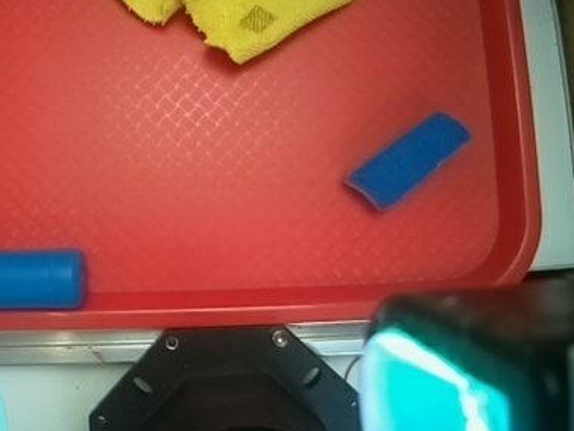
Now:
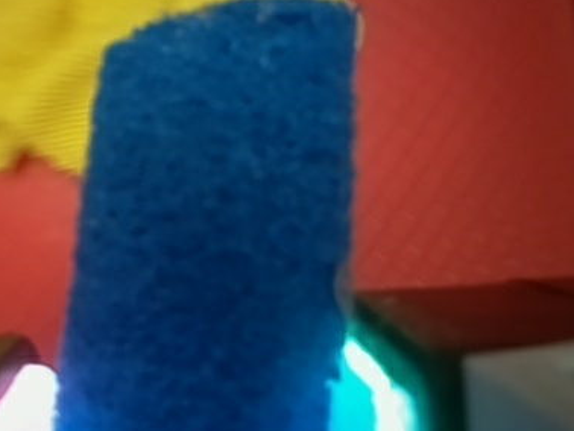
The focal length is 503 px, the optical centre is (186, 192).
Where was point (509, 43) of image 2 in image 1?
[443, 12]
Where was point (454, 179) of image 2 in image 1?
[402, 79]
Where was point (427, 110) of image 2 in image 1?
[391, 39]
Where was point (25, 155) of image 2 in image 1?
[171, 22]
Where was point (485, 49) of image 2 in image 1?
[428, 12]
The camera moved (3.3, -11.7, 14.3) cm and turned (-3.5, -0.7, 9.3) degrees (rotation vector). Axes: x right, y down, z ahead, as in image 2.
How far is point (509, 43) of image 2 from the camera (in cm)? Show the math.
Match in image 1: (443, 12)
Lens distortion: too large to triangulate
Estimated depth ≈ 19.2 cm
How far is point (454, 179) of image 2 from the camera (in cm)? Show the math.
Match in image 1: (402, 79)
Lens distortion: too large to triangulate
Estimated depth ≈ 19.1 cm
